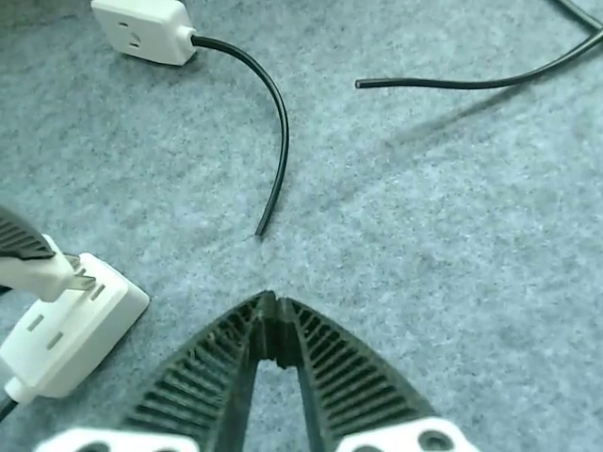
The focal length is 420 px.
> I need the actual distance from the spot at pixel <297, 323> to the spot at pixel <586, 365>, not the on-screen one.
10.0 centimeters
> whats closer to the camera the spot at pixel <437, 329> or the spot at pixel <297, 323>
The spot at pixel <297, 323>
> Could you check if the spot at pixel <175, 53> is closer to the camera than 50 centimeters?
Yes
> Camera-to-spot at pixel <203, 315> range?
17.3 centimeters
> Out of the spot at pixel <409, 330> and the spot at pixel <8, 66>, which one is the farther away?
The spot at pixel <8, 66>
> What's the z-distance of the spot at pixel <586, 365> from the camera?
14.0 centimeters
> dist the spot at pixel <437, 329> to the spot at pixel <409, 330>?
1.0 centimeters
